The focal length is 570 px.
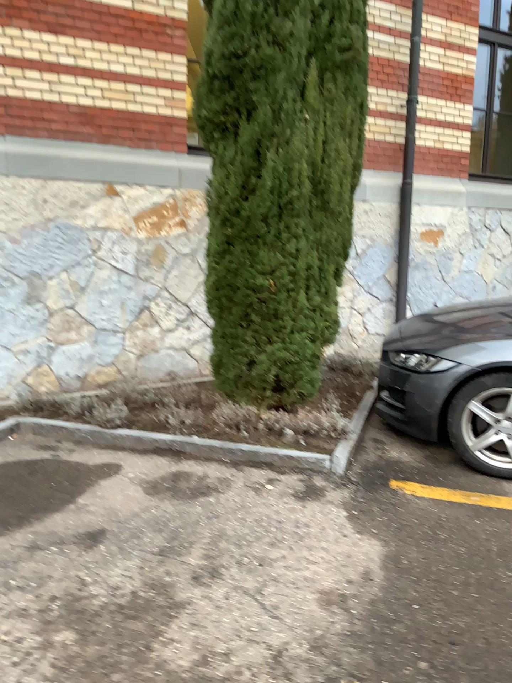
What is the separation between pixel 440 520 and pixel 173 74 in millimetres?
3974

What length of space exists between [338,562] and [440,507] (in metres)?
0.76

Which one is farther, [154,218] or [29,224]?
[154,218]

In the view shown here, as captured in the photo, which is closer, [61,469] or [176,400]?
[61,469]

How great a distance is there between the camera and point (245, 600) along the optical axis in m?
2.16

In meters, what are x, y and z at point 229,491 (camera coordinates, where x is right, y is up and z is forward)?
(-0.14, -0.84, 3.06)

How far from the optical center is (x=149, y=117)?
15.4 ft

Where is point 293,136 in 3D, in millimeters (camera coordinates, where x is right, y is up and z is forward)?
(228, 1172, 3371)

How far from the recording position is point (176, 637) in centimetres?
196

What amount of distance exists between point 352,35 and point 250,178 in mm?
1029

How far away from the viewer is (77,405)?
4016 millimetres

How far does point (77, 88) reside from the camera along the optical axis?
4.39 meters

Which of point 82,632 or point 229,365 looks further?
point 229,365

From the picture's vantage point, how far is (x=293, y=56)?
332 cm

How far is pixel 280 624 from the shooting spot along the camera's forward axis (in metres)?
2.04

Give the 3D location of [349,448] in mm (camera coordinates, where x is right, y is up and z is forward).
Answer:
(555, -672, 3346)

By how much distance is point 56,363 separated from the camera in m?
4.57

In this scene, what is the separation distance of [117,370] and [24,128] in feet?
6.56

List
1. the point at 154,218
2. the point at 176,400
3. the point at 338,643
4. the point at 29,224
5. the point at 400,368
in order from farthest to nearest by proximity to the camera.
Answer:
1. the point at 154,218
2. the point at 29,224
3. the point at 176,400
4. the point at 400,368
5. the point at 338,643

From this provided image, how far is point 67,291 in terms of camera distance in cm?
451

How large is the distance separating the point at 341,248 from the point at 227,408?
1.31 metres

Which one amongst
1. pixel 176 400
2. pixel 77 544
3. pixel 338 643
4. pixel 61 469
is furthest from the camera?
pixel 176 400

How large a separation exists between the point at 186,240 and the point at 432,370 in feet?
8.27
